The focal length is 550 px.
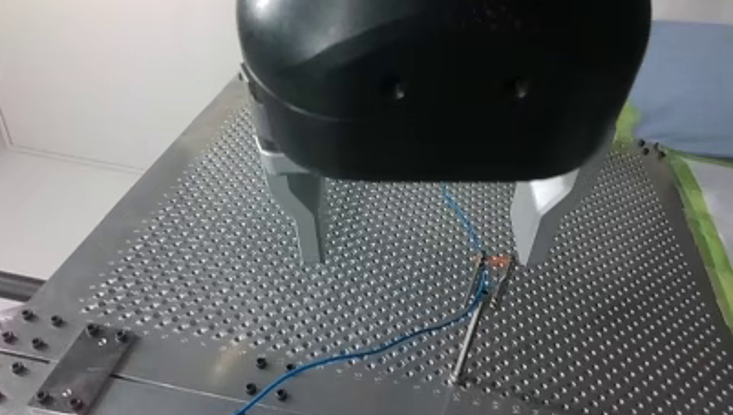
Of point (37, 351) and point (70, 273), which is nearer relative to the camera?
point (37, 351)

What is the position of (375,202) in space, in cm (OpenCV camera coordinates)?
(1.3, -0.8, 79.8)

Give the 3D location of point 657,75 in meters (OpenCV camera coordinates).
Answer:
(0.637, -0.288, 1.215)

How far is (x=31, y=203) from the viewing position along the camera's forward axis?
5.865ft

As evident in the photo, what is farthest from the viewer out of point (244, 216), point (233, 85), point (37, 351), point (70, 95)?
point (70, 95)

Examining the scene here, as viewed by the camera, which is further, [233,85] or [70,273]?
[233,85]

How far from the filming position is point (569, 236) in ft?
2.57

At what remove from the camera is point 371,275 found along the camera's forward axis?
2.214 ft

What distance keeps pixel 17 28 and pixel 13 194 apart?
0.51 meters

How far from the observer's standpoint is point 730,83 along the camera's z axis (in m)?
1.18

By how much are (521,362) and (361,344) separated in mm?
175

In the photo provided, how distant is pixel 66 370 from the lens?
1.710 ft

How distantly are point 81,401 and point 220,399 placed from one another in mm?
118

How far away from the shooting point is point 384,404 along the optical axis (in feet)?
1.74

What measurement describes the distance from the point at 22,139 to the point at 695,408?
2.10 meters

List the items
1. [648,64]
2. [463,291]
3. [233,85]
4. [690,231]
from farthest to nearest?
[648,64] > [233,85] > [690,231] > [463,291]

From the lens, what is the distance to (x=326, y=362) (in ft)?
1.83

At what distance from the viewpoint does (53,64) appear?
174.4 centimetres

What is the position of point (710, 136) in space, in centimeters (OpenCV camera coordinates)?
(67.1, -13.9, 107.7)

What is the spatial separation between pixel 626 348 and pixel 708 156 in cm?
61.4

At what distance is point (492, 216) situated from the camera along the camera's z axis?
0.80 metres

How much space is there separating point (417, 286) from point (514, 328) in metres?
0.12

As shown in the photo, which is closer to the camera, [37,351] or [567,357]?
[37,351]
